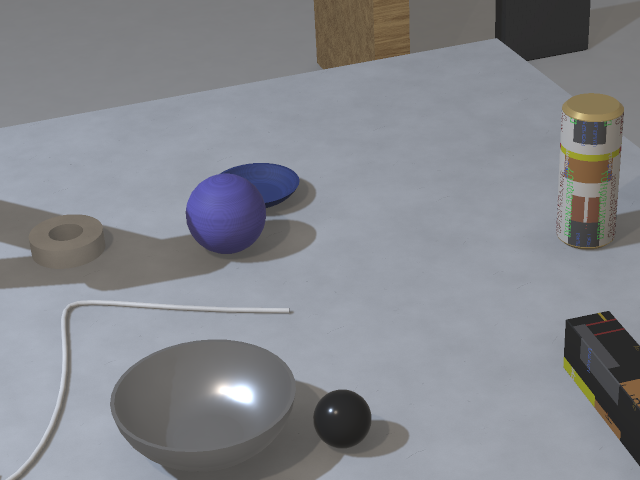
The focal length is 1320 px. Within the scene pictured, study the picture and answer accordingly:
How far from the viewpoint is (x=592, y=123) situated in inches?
44.36

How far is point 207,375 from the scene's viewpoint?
102.1cm

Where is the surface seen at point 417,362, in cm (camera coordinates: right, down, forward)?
(7.8, 9.8, 105.7)

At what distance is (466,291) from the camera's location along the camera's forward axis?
3.753 ft

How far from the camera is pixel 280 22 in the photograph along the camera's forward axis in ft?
11.86

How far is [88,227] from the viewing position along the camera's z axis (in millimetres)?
1236

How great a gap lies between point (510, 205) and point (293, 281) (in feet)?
0.79

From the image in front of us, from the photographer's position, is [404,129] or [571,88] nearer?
[404,129]

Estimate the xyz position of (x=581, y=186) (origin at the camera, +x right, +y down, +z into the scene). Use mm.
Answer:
(230, -47, 1159)

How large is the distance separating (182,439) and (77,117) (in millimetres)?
617

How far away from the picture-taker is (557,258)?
46.60 inches

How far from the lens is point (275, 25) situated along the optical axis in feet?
11.80

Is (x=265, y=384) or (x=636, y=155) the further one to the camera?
(x=636, y=155)

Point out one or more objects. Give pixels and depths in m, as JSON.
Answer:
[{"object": "ball", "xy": [225, 213], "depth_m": 1.172}]

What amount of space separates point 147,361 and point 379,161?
0.45 m

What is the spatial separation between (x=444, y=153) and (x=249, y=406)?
0.47 m

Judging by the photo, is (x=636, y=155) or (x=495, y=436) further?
(x=636, y=155)

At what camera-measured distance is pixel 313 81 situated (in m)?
1.55
